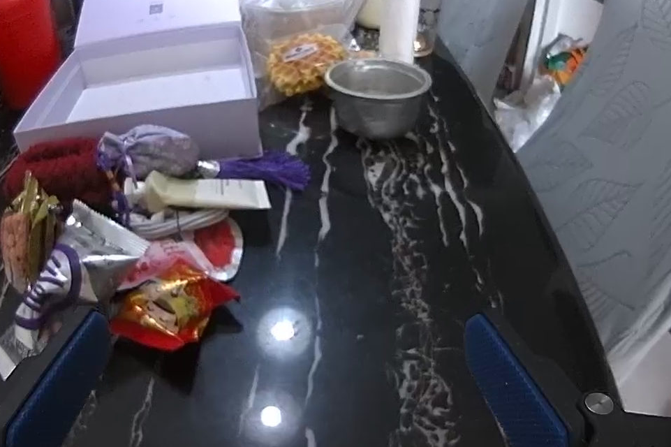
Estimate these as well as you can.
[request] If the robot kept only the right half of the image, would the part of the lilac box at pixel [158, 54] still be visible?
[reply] no
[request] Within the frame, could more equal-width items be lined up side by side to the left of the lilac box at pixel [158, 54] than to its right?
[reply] no
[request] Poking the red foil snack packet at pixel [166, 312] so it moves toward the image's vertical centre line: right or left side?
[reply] left
